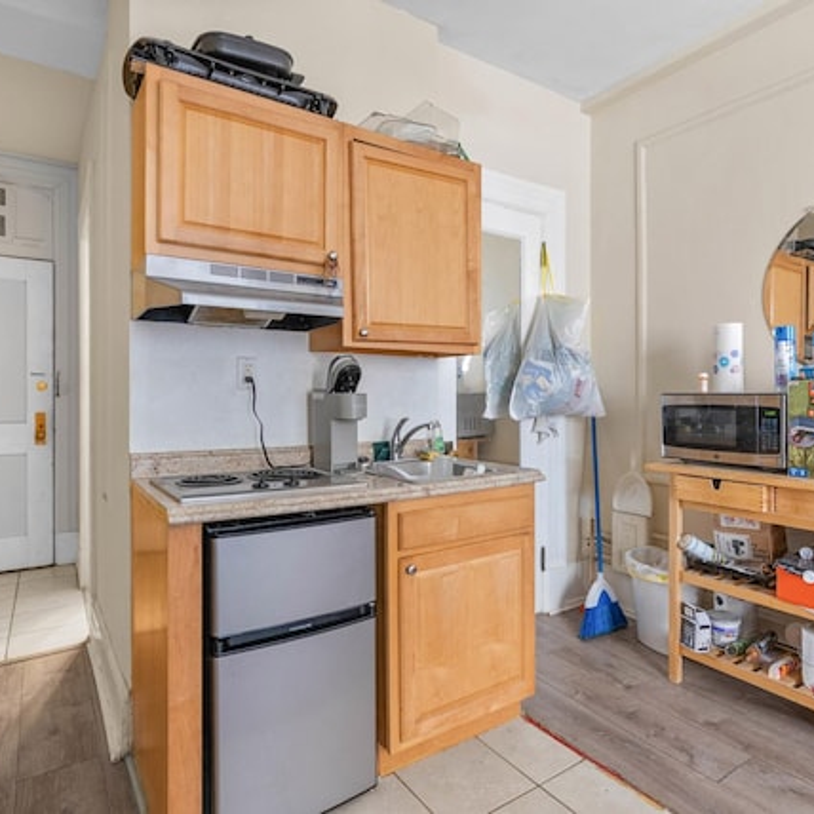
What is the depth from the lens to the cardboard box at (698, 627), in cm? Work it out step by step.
Opposite edges: (696, 606), (696, 652)
Physical size across the line of sight ≈ 18.8 cm
Apparent size = 652 - 606 = 46 px
Focal length ≈ 570 px
Distance from the camera = focal length · physical size / apparent size = 570 · 18.8 / 46 = 233.0 cm
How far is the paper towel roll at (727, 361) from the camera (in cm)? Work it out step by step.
Opposite edges: (729, 322), (728, 392)
Physical size across the line of sight ≈ 28.8 cm
Apparent size = √((729 - 728)² + (392 - 322)²) = 70 px
Distance from the camera = focal length · physical size / apparent size = 570 · 28.8 / 70 = 234.5 cm
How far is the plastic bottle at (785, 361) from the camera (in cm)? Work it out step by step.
Opposite edges: (785, 324), (786, 390)
Physical size across the line of sight ≈ 24.7 cm
Apparent size = √((786 - 785)² + (390 - 324)²) = 66 px
Distance from the camera = focal length · physical size / apparent size = 570 · 24.7 / 66 = 213.3 cm
